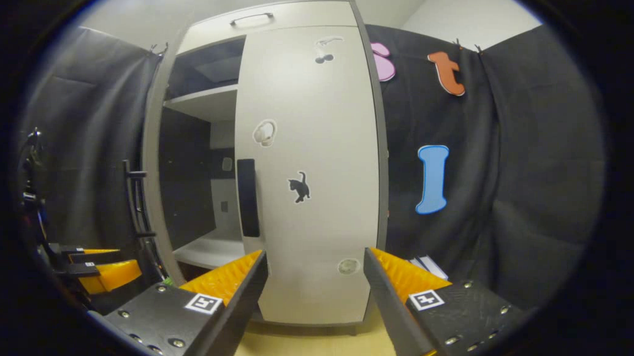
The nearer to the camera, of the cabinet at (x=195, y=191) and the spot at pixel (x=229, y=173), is the cabinet at (x=195, y=191).
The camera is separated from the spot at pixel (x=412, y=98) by 664 mm.
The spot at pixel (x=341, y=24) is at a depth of 294 mm.
